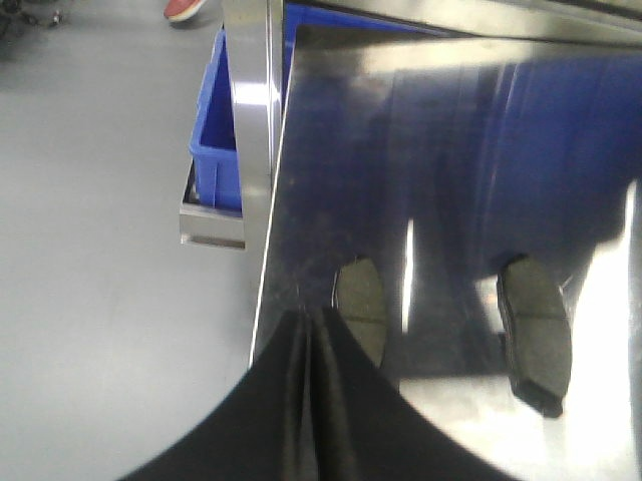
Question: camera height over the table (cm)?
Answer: The lens's height over the table is 30cm.

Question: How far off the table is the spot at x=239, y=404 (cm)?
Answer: The spot at x=239, y=404 is 22cm above the table.

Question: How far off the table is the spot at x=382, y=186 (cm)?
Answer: The spot at x=382, y=186 is 0cm above the table.

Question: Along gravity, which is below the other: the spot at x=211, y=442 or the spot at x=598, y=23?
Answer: Of the spot at x=211, y=442 and the spot at x=598, y=23, the spot at x=598, y=23 is lower.

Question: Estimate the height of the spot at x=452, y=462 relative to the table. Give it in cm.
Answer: Measured up from the table, the spot at x=452, y=462 is at 23cm.

